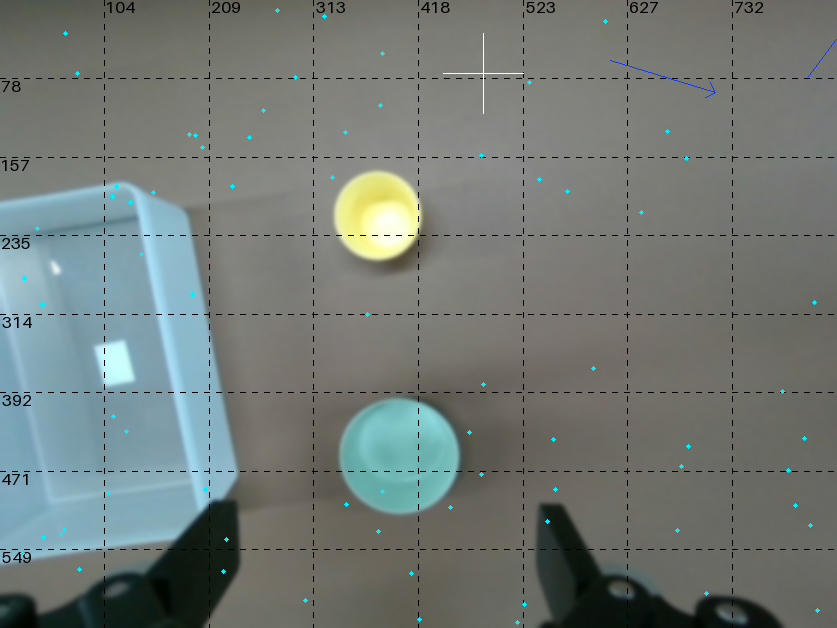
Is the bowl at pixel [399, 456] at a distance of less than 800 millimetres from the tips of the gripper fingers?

Yes.

